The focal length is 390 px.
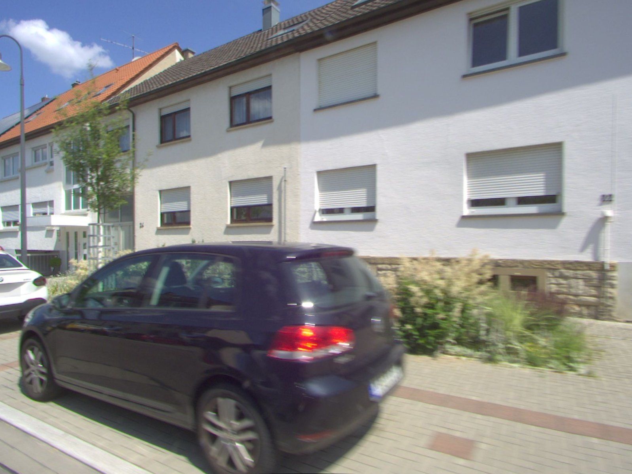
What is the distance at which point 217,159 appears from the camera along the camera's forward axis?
41.2ft

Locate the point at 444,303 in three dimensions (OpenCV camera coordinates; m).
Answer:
(1.75, 0.88, 5.34)

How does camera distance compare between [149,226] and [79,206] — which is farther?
[79,206]

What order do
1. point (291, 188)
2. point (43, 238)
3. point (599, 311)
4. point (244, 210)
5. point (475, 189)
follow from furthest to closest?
1. point (43, 238)
2. point (244, 210)
3. point (291, 188)
4. point (475, 189)
5. point (599, 311)

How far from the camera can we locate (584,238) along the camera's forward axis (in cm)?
741

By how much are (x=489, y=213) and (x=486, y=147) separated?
4.42 feet

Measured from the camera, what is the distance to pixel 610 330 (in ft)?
21.6

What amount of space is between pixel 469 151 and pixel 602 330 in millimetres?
4076

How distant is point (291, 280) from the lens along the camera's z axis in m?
2.37

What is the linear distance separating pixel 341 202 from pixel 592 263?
216 inches

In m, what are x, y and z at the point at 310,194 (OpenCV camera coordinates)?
(-0.16, -1.12, 10.67)

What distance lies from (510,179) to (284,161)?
19.1 ft

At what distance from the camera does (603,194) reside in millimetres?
7272

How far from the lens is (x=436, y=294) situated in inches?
204

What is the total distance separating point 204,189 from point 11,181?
51.1 feet

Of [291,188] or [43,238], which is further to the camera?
[43,238]

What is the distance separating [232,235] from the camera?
12191 millimetres

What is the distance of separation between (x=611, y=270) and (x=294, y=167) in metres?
7.45

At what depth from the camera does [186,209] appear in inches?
532

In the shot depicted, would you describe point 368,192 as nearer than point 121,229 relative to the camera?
Yes

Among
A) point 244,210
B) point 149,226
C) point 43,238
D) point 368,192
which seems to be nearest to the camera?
point 368,192

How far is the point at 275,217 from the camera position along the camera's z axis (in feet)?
37.0

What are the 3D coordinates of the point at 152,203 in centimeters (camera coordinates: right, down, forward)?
(-617, -121, 1442)
